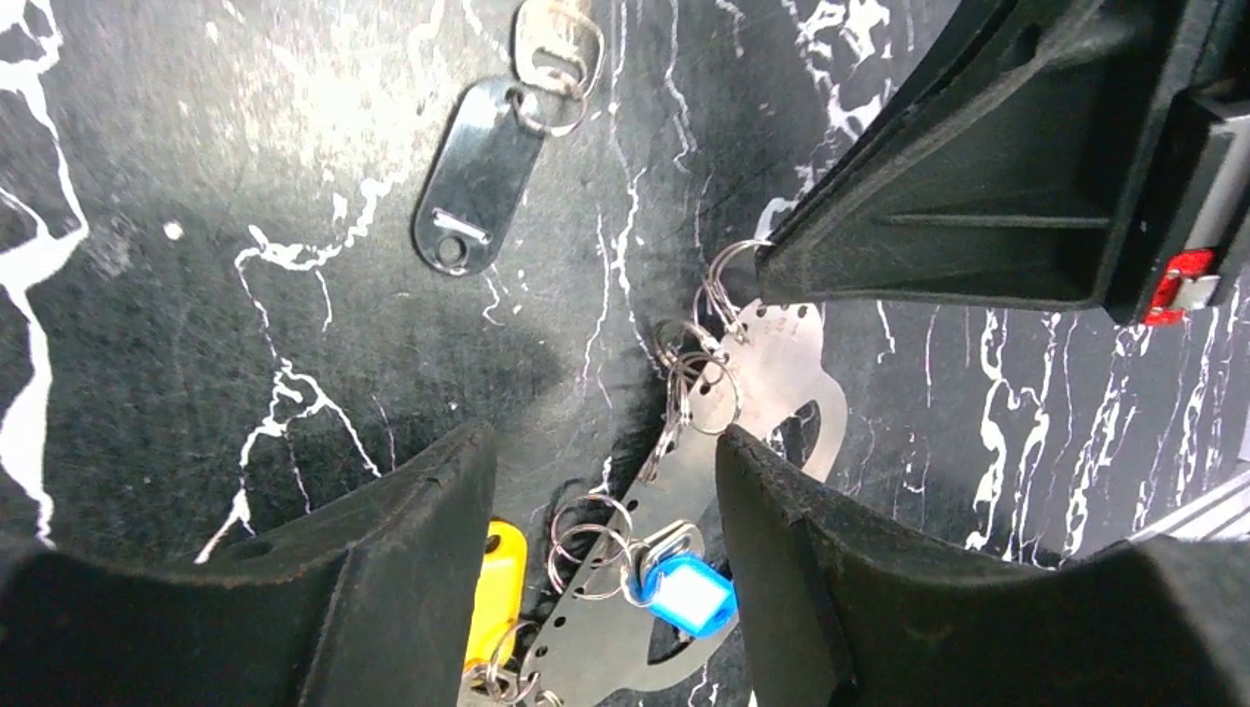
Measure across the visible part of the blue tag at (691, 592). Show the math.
Physical size ≈ 2.2 cm
Opposite edges: (669, 622), (711, 567)
Apparent size = √((711 − 669)² + (622 − 567)²) = 69 px
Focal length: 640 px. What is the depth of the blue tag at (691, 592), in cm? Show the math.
Distance from the camera = focal length × physical size ÷ apparent size = 640 × 2.2 ÷ 69 = 20.4 cm
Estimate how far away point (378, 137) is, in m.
0.141
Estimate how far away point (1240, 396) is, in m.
0.490
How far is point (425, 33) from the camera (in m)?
0.142
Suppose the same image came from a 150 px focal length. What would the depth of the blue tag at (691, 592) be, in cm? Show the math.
Distance from the camera = focal length × physical size ÷ apparent size = 150 × 2.2 ÷ 69 = 4.8 cm
